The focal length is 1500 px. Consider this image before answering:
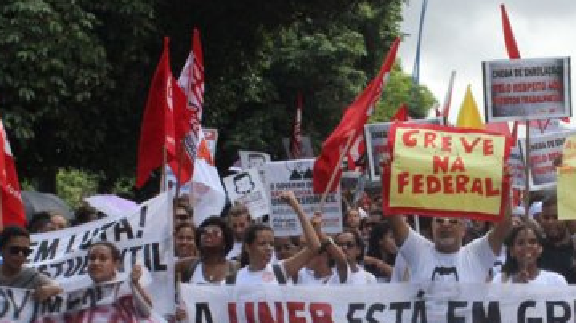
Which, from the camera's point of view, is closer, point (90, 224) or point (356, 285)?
point (356, 285)

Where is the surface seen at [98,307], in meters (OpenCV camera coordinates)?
(-1.15, 0.90, 9.32)

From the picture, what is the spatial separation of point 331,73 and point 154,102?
24559 millimetres

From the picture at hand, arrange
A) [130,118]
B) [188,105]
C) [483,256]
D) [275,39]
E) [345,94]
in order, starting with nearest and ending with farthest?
[483,256] → [188,105] → [130,118] → [275,39] → [345,94]

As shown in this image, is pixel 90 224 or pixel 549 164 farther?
pixel 549 164

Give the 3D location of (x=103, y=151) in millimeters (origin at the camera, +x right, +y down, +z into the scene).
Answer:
(-2946, -149, 24535)

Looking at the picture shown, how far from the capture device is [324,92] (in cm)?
3785

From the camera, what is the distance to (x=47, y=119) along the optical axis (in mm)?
21957

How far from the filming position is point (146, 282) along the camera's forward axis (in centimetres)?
994

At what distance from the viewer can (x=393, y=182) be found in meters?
8.85

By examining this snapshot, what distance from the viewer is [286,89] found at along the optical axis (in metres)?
38.2

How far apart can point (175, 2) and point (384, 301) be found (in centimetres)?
1535

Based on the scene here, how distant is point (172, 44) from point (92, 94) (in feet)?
9.77

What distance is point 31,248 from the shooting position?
9766 millimetres

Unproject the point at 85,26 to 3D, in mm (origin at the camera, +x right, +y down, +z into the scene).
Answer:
(-2740, -1834, 20922)

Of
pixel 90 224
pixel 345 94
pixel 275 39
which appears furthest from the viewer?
pixel 345 94

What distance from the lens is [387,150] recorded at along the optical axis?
9023mm

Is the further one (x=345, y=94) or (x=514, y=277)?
(x=345, y=94)

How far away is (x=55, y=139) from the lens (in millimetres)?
22607

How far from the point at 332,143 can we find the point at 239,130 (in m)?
24.9

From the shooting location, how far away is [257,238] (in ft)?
31.1

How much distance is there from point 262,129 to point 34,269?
26717mm

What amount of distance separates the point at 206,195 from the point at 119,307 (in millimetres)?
6425
